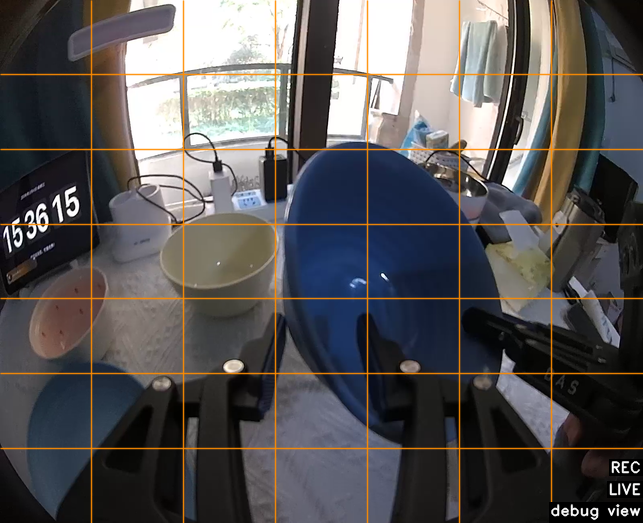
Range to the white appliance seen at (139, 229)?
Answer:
approximately 291 millimeters
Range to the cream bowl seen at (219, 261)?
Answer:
approximately 268 millimeters
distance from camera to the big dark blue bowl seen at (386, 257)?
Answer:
approximately 181 millimeters
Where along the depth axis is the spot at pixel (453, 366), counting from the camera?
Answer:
approximately 134 millimeters
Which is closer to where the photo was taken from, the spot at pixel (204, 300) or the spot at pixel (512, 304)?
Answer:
the spot at pixel (204, 300)
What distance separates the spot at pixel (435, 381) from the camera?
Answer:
approximately 67 millimeters
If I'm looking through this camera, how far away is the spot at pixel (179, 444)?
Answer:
approximately 52 millimeters
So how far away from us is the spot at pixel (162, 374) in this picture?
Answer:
approximately 170 millimeters
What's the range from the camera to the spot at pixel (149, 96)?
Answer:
approximately 1133 millimeters
